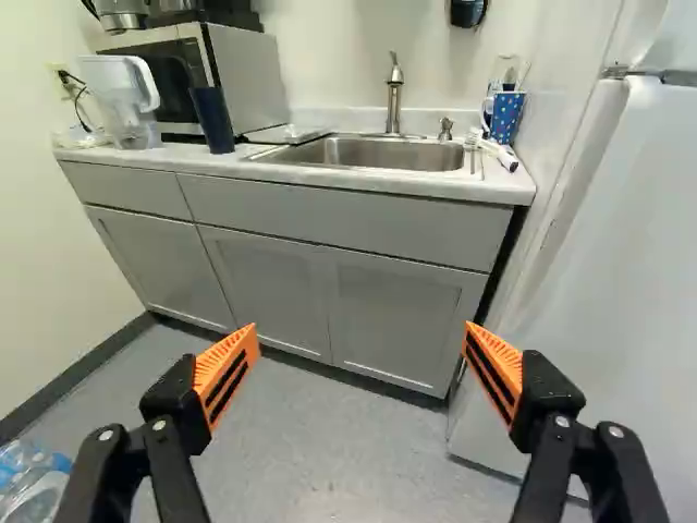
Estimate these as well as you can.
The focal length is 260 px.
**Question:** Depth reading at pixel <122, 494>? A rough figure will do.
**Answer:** 10 cm

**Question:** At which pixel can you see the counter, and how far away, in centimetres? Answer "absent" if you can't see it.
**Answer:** <359, 180>, 58 cm

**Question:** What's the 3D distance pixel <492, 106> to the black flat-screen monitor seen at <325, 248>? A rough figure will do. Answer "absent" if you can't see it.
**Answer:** absent

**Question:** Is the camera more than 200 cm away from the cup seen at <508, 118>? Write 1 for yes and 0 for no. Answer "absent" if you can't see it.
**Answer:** 0

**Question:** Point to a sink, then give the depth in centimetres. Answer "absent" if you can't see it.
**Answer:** <370, 155>, 95 cm

